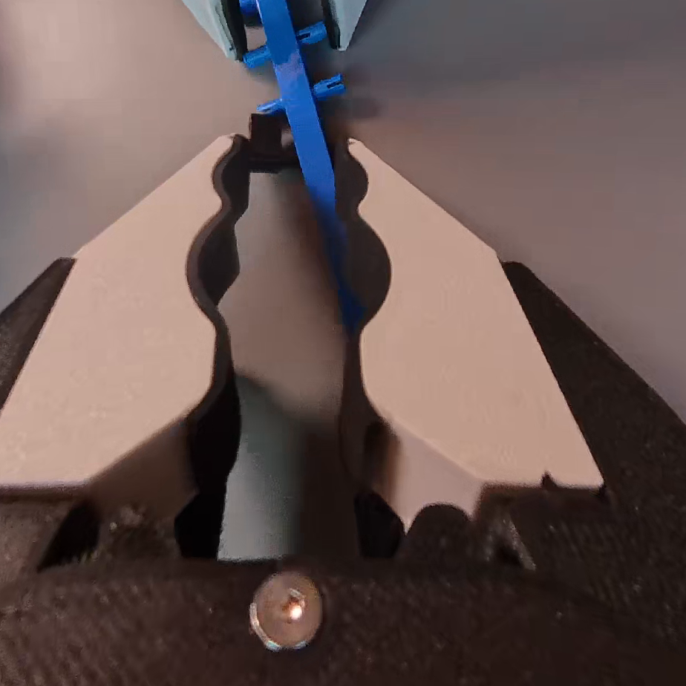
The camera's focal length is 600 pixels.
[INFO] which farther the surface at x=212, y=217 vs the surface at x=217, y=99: The surface at x=217, y=99
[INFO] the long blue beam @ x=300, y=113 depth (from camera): 141 mm
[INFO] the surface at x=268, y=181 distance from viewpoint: 152 mm
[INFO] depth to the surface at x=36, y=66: 155 mm
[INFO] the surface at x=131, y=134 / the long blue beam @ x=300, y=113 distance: 50 mm
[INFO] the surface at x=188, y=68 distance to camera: 152 mm
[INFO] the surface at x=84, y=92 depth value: 155 mm
